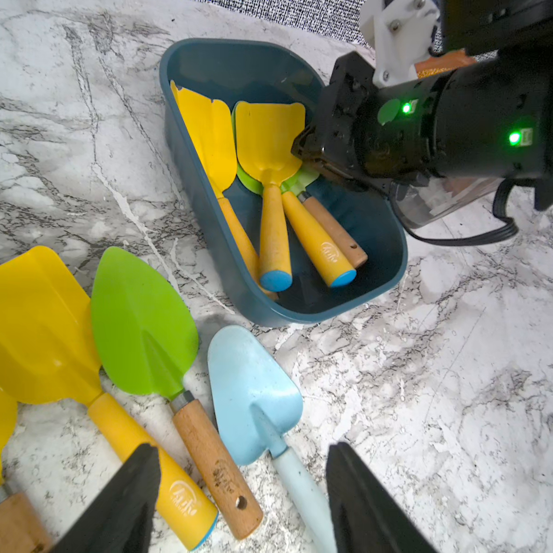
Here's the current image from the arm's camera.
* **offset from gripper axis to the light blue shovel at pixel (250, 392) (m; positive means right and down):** 0.010, 0.090
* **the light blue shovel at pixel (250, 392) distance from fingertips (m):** 0.145
